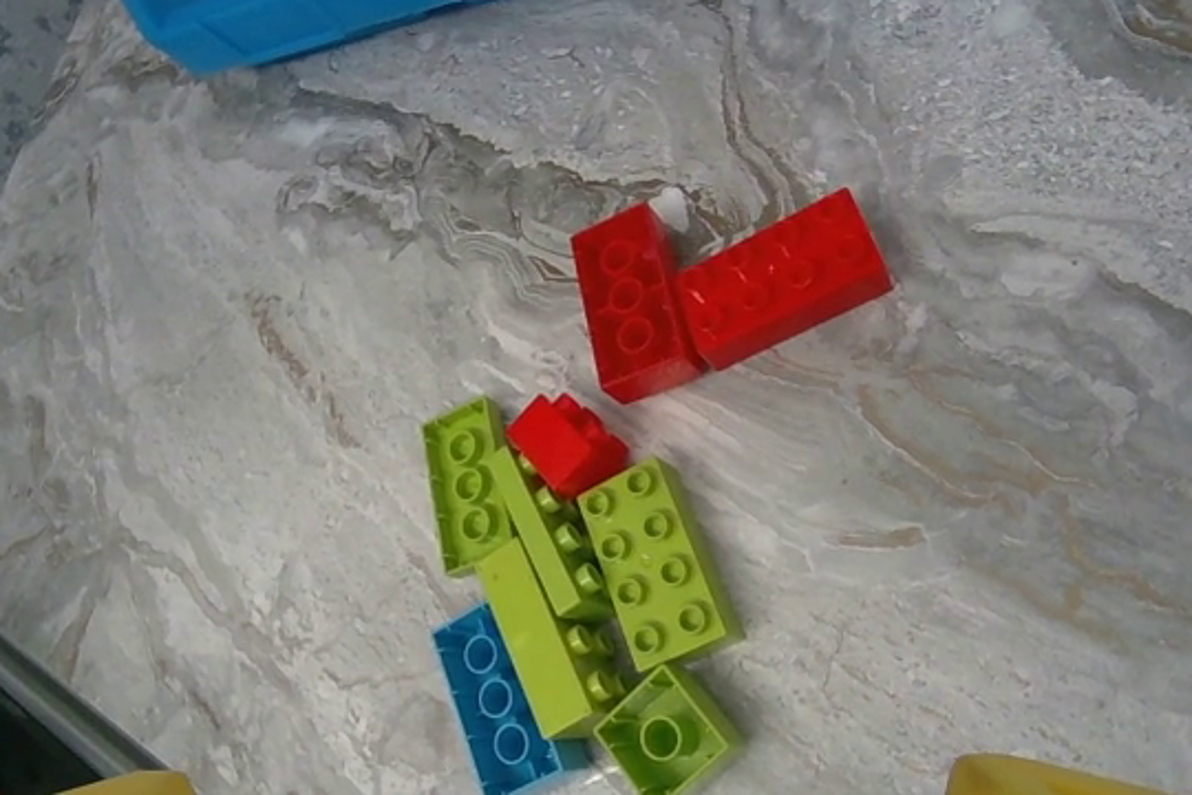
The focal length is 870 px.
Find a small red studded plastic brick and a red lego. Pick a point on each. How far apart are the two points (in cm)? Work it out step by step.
Small red studded plastic brick: at (555, 433), depth ≈ 29.2 cm
Red lego: at (815, 266), depth ≈ 27.2 cm
Difference across the image ≈ 9.7 cm
Depth difference = 29.2 - 27.2 = 2.0 cm
Distance = √(difference across the image² + depth difference²) = √(9.7² + 2.0²) = 9.9 cm
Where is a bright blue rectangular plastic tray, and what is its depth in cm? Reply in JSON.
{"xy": [221, 7], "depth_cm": 41.5}
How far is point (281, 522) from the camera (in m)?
0.39
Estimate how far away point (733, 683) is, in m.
0.27
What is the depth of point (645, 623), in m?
0.27
